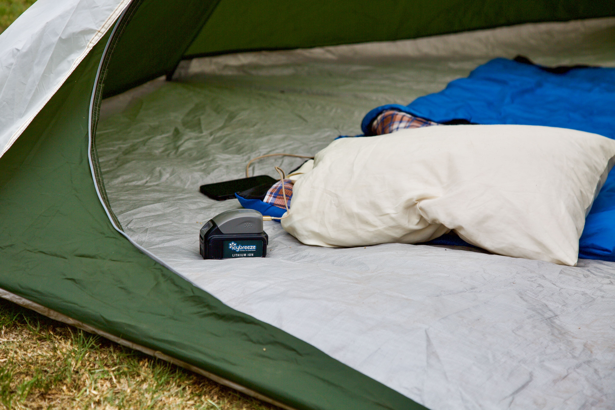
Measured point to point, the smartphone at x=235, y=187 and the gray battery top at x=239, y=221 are 13.0in apart.
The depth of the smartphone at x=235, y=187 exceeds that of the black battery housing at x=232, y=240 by 12.6in.
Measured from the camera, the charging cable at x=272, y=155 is 66.2in away.
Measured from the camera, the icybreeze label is 46.8in away.
